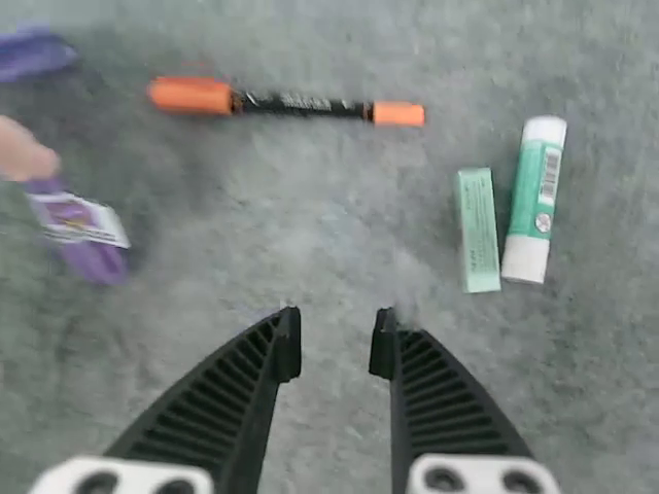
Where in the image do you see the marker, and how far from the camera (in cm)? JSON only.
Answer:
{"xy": [284, 102], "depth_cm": 25.5}

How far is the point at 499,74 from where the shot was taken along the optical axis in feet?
0.858

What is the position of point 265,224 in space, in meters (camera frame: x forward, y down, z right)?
(0.246, -0.012, -0.039)

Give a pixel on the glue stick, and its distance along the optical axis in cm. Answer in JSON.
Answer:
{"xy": [534, 199], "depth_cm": 23.0}

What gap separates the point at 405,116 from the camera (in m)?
0.247

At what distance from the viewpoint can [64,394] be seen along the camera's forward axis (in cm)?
23.1

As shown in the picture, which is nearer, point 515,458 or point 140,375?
point 515,458

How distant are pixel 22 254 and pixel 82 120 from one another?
0.254ft

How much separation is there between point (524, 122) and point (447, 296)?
106 mm

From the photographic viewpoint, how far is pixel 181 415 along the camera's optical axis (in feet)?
0.299

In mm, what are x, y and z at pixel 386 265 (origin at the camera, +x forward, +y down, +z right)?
(244, 9, 25)

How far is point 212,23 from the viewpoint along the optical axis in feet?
0.863

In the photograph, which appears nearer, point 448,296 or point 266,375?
point 266,375

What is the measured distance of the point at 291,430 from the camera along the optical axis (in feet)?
0.759

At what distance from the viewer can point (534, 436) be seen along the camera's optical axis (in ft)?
0.765

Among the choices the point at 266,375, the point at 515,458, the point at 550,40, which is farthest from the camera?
the point at 550,40

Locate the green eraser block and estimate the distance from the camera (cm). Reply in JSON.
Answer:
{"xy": [475, 228], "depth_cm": 23.7}

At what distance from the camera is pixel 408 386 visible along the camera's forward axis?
3.91 inches

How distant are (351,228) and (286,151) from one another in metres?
0.055

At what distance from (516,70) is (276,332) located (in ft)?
0.722
